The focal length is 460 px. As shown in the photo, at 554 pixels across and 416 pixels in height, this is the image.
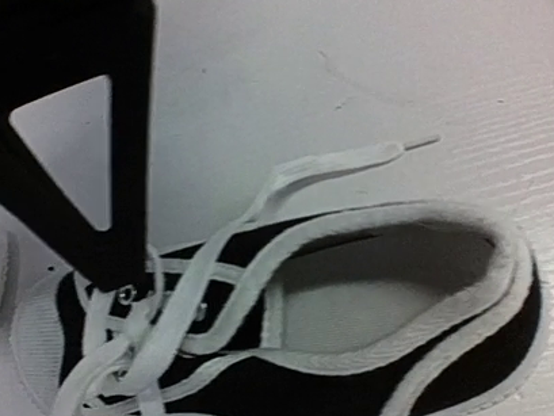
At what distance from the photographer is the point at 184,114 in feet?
0.857

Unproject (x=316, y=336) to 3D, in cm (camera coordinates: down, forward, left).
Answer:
(4.7, 16.4, -1.5)

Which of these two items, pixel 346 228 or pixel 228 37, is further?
pixel 228 37

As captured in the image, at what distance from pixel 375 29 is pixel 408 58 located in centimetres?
2.8

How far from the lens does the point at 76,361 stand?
0.184 meters

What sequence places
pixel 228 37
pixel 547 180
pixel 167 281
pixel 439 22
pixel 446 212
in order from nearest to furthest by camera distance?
pixel 446 212 < pixel 167 281 < pixel 547 180 < pixel 439 22 < pixel 228 37

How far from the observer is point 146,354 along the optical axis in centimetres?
13.9

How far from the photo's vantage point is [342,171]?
21.6 centimetres

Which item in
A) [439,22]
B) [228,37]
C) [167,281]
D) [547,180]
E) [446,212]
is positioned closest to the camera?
[446,212]

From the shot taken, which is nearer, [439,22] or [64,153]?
[439,22]

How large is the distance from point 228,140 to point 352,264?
0.111m

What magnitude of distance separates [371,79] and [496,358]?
0.501ft

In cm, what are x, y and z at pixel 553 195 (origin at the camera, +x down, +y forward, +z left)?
(-0.7, 17.7, -12.1)

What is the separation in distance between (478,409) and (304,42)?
8.03 inches

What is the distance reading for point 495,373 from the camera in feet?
0.399

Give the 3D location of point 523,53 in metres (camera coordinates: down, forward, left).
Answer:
(-0.078, 0.202, -0.125)

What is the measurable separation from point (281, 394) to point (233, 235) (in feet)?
0.175

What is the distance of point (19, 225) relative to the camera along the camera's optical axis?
28.5 cm

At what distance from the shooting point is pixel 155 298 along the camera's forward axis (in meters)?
0.154

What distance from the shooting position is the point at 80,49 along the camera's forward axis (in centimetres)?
9.2

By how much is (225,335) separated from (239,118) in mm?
143

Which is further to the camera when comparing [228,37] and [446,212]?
[228,37]

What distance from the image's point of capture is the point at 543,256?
0.171 m
